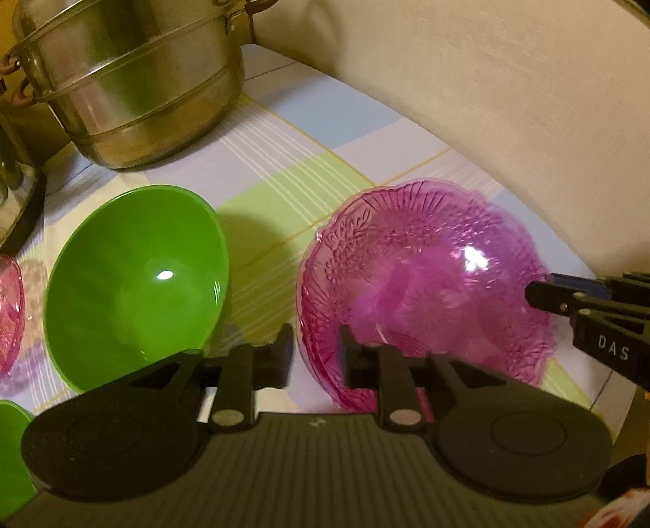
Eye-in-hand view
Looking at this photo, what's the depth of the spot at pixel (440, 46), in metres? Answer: 0.244 m
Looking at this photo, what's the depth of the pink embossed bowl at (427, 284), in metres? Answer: 0.223 m
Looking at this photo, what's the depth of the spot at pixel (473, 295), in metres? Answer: 0.213 m
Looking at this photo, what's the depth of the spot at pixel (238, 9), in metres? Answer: 0.243 m
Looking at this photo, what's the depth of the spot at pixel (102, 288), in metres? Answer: 0.197 m
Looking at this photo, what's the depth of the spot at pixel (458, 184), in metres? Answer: 0.285 m
